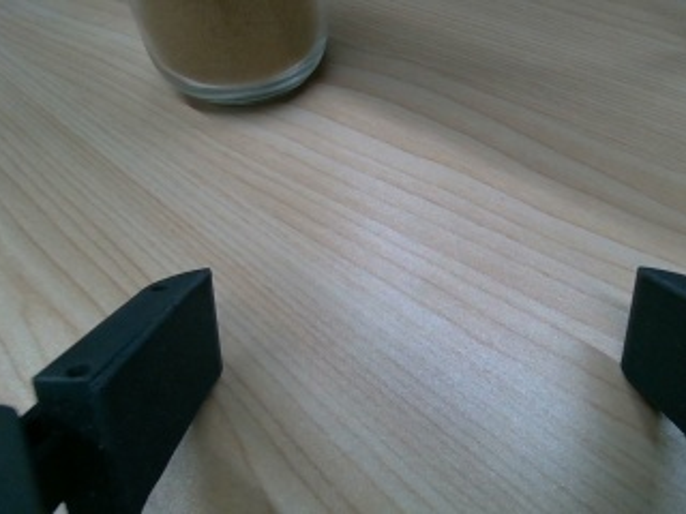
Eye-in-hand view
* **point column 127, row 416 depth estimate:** 67 mm.
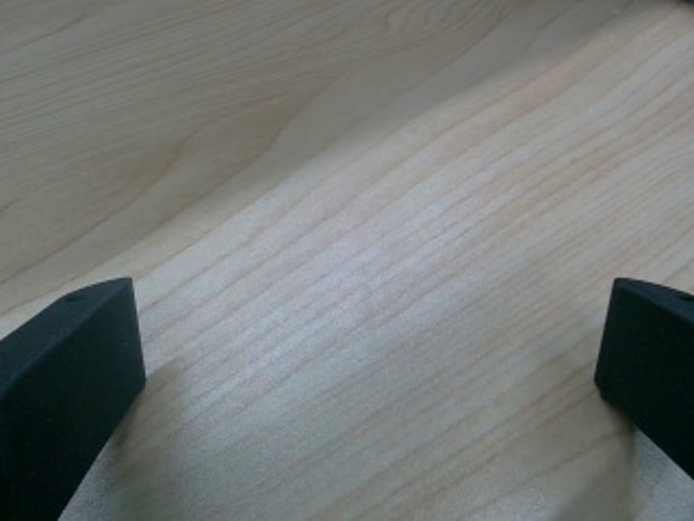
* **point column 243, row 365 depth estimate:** 122 mm.
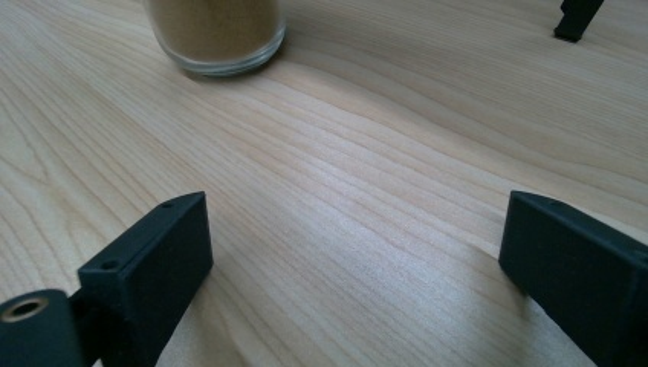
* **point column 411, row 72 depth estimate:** 218 mm.
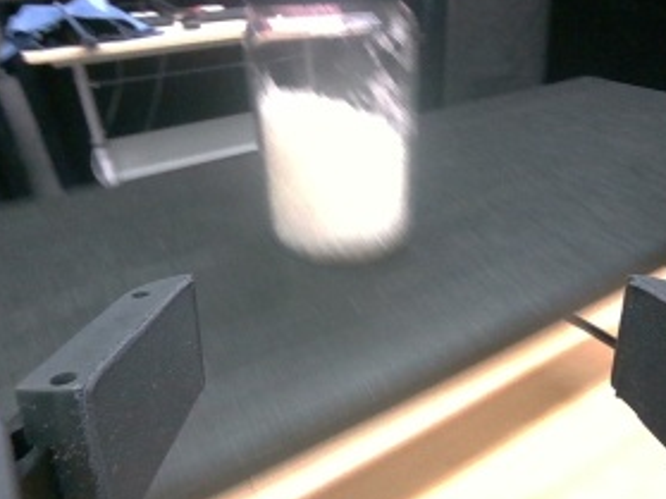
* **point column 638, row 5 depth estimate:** 1156 mm.
